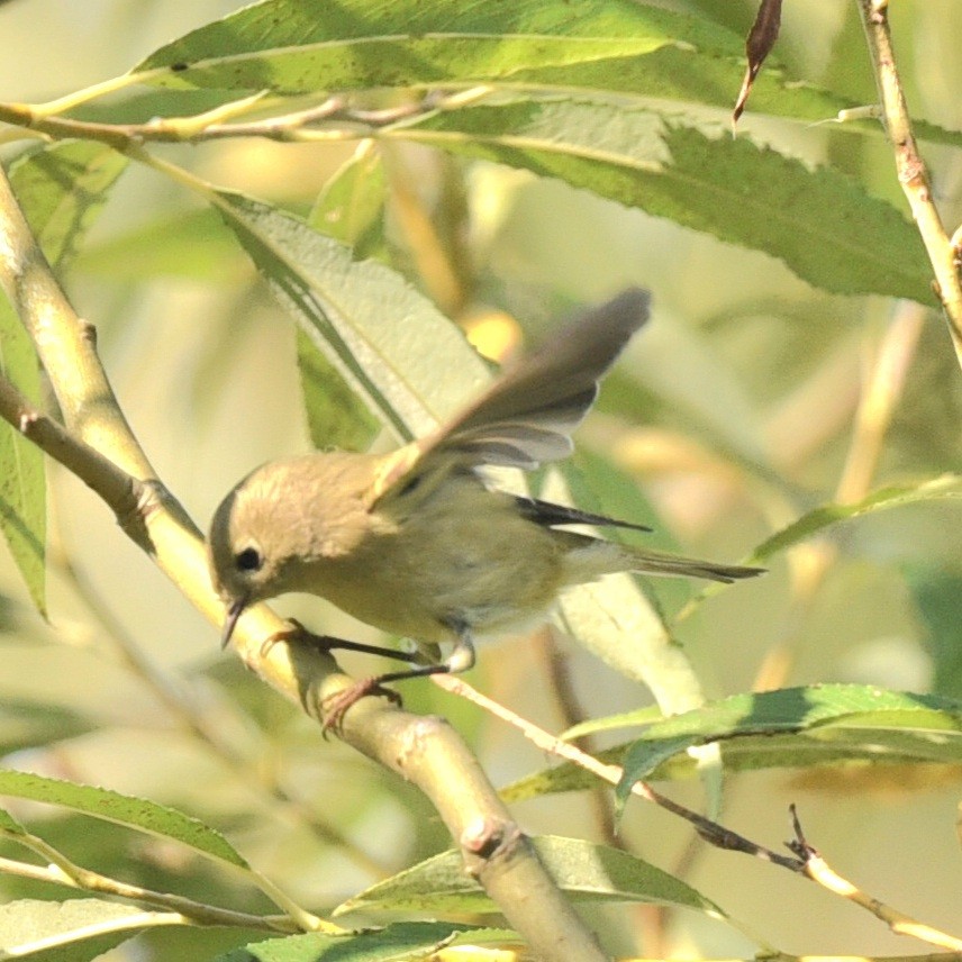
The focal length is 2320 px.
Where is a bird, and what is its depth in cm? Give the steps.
Position in the image: (442, 517)
Endpoints: (226, 611), (649, 310)
Span in the image = √((649 − 226)² + (611 − 310)²) = 519 px
Physical span ≈ 10.4 cm
Distance = focal length × physical span ÷ span in the image = 2320 × 10.4 ÷ 519 = 46.5 cm
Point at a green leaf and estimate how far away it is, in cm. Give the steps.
Position in the image: (701, 187)
Endpoints: (382, 133), (926, 259)
Span in the image = √((926 − 382)² + (259 − 133)²) = 558 px
Physical span ≈ 9.8 cm
Distance = focal length × physical span ÷ span in the image = 2320 × 9.8 ÷ 558 = 40.7 cm
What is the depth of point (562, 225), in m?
0.60
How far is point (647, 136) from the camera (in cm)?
41.2
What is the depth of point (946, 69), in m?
0.54
